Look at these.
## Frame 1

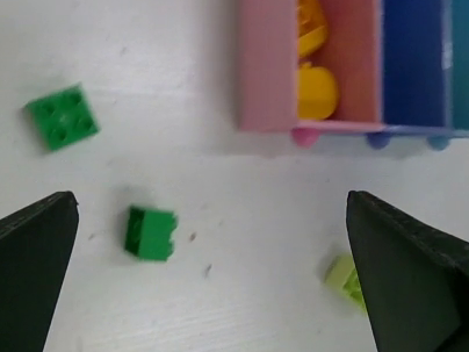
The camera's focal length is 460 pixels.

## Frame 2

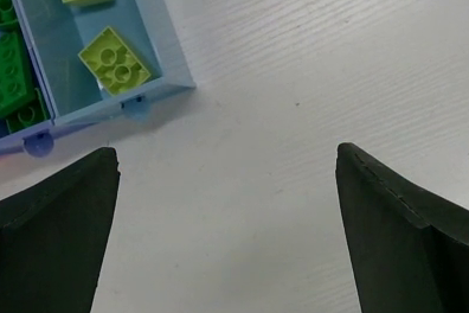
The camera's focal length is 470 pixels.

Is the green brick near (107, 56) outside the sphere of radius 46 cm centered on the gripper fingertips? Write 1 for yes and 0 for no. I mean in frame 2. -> 0
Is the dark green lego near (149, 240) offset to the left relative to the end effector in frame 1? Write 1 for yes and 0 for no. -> 1
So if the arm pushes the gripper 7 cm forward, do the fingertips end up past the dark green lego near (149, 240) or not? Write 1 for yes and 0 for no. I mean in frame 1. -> 1
